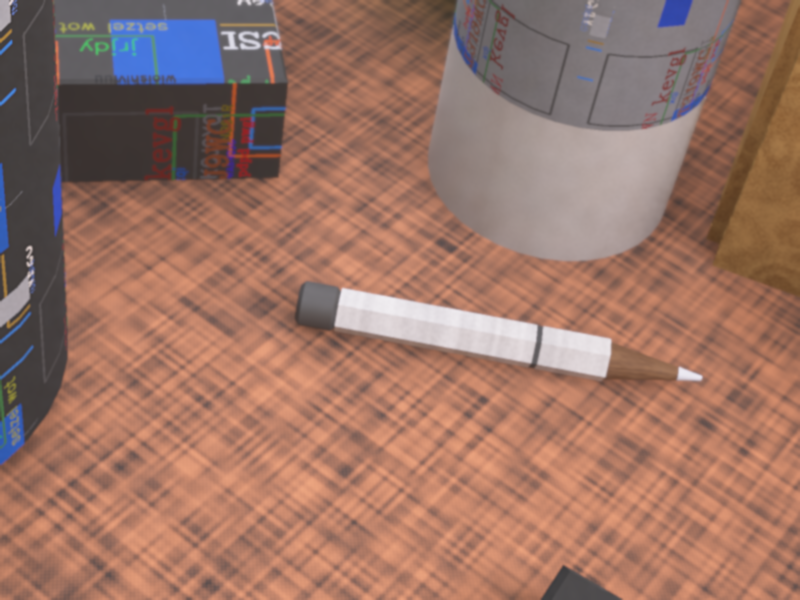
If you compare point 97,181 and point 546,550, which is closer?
point 546,550

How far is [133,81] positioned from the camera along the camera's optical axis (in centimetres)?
32.4

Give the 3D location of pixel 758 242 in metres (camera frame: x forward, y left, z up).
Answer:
(0.343, -0.083, 0.013)

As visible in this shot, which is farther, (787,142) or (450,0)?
(450,0)

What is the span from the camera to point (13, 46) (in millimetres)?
221

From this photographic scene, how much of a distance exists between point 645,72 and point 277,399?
0.334 ft

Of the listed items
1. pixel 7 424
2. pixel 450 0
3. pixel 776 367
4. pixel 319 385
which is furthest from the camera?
pixel 450 0

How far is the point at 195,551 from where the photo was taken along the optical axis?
280 mm

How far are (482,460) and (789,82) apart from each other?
102mm

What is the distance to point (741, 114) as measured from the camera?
0.39m

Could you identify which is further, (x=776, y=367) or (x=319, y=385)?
(x=776, y=367)

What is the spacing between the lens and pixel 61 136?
331 mm

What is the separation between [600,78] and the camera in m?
0.31

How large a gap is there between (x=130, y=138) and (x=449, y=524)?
0.12m

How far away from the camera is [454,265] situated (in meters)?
0.34

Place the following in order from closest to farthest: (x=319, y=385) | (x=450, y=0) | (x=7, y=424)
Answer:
1. (x=7, y=424)
2. (x=319, y=385)
3. (x=450, y=0)

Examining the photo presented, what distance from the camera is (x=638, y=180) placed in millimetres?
333

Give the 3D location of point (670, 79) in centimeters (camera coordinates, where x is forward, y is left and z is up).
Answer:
(31.2, -5.7, 4.6)

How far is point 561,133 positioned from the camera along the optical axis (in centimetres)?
31.9

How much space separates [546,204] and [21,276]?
0.419 ft

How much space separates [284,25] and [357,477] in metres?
0.15

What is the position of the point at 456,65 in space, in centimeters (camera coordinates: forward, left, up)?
(33.3, -1.3, 5.3)

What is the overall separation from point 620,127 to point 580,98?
12 millimetres
